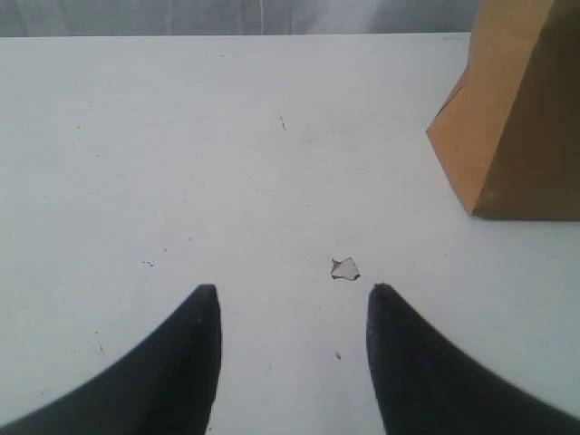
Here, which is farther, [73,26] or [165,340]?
[73,26]

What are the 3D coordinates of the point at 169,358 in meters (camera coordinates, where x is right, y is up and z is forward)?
(-0.022, -0.029, 0.082)

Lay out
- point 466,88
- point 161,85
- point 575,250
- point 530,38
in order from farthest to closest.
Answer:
1. point 161,85
2. point 466,88
3. point 575,250
4. point 530,38

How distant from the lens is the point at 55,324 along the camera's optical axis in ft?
0.958

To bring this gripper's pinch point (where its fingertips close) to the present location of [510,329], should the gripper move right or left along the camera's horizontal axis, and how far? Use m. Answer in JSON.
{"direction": "right", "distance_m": 0.148}

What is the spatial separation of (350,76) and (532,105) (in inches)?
11.98

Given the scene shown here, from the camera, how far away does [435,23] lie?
748 millimetres

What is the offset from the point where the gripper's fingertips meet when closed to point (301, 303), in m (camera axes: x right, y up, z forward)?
(0.007, -0.043, 0.195)

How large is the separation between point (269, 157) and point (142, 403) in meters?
0.396

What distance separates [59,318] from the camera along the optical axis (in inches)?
11.66

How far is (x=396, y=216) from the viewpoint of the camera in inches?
15.44

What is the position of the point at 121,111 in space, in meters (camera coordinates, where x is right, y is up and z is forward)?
(-0.190, 0.098, 0.513)

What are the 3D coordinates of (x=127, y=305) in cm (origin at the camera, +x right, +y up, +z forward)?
(-11.0, -7.4, 30.6)

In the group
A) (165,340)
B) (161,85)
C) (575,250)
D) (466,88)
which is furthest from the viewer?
(161,85)

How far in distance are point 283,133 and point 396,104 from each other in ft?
0.512

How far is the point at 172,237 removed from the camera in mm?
361

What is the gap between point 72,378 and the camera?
25.1cm

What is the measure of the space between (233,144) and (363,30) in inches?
15.26

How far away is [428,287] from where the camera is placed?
1.082 ft

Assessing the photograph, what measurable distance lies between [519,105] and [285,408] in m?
0.270

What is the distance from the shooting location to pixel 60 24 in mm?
715

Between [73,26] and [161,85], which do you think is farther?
[73,26]

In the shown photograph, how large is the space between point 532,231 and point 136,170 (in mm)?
362

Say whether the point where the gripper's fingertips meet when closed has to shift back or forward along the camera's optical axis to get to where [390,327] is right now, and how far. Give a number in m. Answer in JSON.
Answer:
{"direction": "back", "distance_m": 0.019}

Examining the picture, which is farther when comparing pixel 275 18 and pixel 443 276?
pixel 275 18

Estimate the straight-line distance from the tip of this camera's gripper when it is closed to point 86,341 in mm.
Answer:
216

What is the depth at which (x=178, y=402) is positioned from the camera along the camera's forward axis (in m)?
0.086
